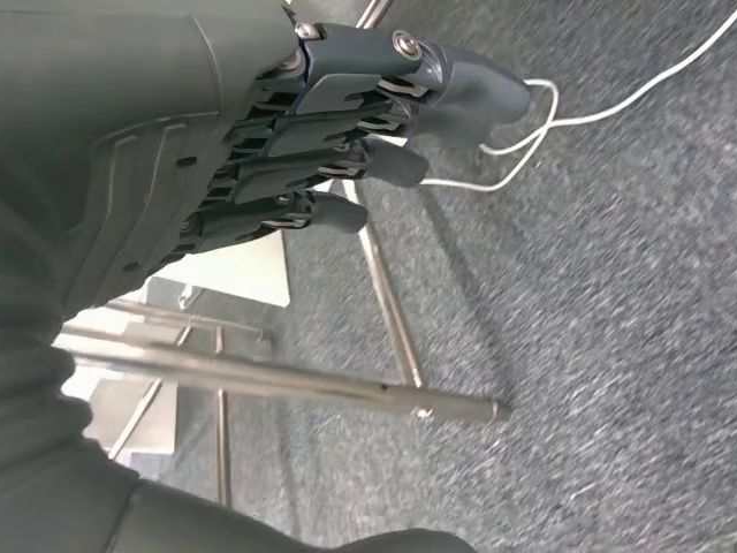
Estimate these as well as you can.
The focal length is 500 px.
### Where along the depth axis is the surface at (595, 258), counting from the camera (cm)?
Approx. 61.3 centimeters

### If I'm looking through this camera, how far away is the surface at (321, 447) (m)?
Approx. 0.994 meters

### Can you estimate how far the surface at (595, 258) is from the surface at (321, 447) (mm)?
Approx. 649 millimeters

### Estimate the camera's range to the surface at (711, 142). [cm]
Approx. 52.8 centimeters

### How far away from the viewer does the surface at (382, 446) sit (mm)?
Approx. 854 millimeters

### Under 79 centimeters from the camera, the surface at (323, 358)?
No

